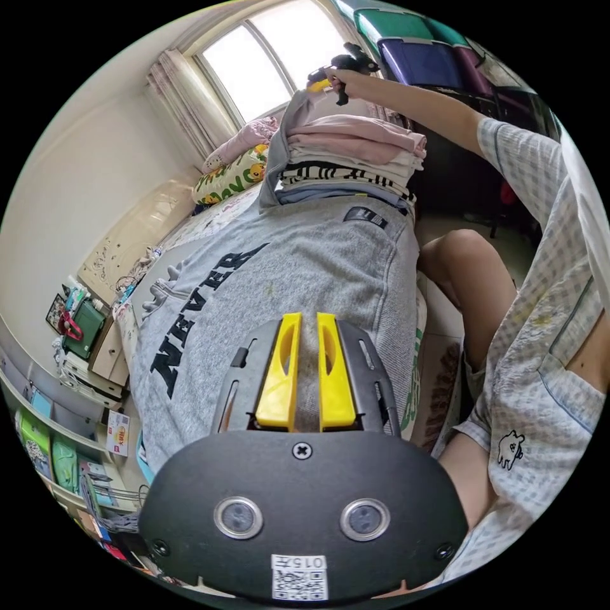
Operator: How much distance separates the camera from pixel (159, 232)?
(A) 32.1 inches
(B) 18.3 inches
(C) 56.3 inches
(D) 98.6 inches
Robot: (D)
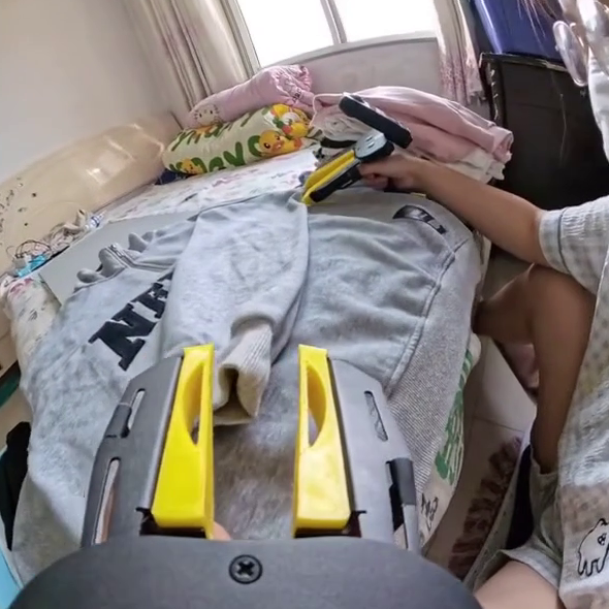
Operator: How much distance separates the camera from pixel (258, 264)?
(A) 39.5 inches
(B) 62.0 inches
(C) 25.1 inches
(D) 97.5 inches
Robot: (C)
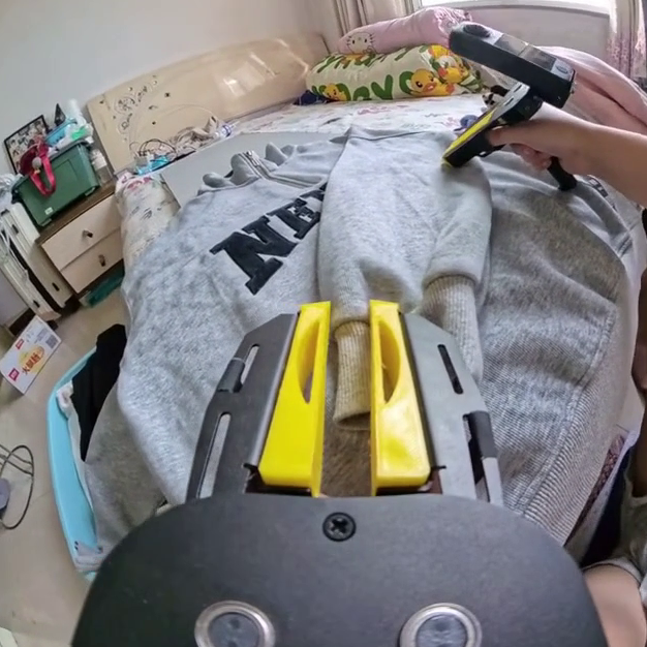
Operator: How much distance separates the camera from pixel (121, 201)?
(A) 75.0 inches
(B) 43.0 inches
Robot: (A)
